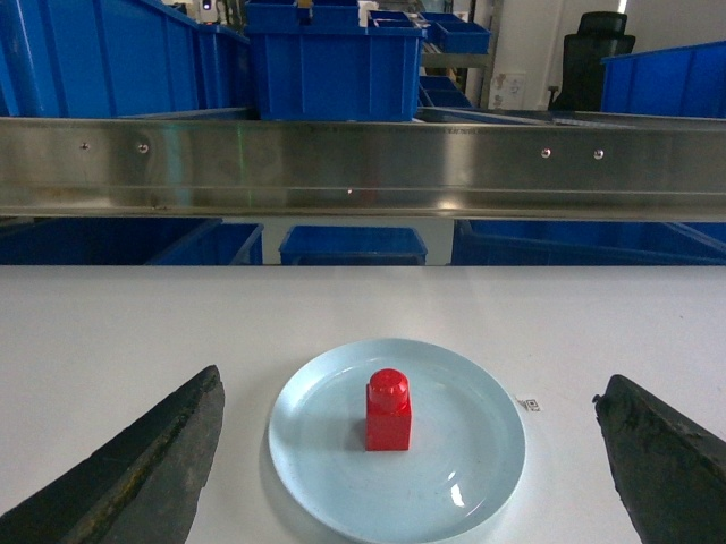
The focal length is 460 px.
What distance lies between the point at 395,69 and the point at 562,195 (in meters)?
0.53

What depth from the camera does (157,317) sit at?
46.5 cm

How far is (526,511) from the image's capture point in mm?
290

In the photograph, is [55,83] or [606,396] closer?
[606,396]

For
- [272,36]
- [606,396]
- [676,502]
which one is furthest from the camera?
[272,36]

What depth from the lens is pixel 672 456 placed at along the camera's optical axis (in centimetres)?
7.8

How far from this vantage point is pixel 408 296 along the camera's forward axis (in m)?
0.51

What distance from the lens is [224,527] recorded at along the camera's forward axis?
0.905 ft

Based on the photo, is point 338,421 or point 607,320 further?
point 607,320

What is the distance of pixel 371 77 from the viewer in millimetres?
889

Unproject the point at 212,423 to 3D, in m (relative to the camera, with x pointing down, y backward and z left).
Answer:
(0.029, -0.091, 0.033)

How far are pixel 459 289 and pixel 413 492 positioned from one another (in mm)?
275

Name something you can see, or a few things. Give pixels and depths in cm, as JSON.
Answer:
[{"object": "pale blue plate", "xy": [477, 477], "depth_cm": 30.6}, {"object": "small printed tag", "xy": [530, 401], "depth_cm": 37.6}, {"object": "red block", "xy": [388, 411], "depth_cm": 30.8}]

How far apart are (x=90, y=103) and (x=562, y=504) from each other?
0.61 metres

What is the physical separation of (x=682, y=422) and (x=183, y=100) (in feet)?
2.85

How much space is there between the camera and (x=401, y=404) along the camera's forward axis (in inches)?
12.11

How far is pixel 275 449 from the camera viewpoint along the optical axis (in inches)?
12.21

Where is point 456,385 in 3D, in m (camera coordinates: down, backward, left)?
(0.089, -0.381, -0.070)
